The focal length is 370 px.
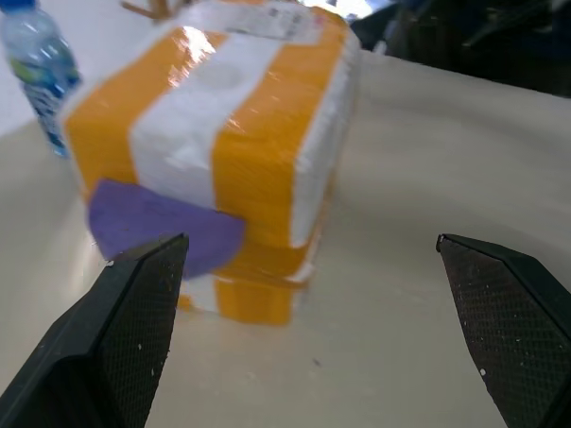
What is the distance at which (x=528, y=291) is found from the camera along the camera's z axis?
0.222 feet

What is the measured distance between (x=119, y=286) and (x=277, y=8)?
361 millimetres

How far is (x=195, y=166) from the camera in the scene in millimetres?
206

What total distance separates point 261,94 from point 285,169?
0.069m

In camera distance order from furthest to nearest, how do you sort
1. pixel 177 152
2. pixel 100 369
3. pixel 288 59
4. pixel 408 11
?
pixel 408 11 → pixel 288 59 → pixel 177 152 → pixel 100 369

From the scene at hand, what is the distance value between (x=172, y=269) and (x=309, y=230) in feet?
0.525

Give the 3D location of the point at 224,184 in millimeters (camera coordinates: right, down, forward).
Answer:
(-34, -16, 209)

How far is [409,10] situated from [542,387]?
2.990 feet

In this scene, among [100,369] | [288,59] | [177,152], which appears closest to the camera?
[100,369]

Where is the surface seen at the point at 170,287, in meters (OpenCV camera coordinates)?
(-0.027, 0.017, 0.088)

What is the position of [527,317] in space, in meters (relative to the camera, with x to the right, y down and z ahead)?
(0.044, 0.019, 0.067)

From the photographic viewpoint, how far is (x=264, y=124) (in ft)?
0.700

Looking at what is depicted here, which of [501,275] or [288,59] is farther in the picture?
[288,59]

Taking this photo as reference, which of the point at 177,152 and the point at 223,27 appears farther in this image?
the point at 223,27

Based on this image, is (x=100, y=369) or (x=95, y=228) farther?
(x=95, y=228)

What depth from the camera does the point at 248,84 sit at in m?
0.249

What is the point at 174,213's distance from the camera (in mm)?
221

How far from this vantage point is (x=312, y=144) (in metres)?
0.208

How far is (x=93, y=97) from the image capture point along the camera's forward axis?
0.759ft

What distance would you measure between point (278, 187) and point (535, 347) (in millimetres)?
152

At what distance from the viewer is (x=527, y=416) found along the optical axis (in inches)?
2.61

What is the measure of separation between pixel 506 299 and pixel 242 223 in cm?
16.5

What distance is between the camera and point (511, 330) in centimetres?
7.1
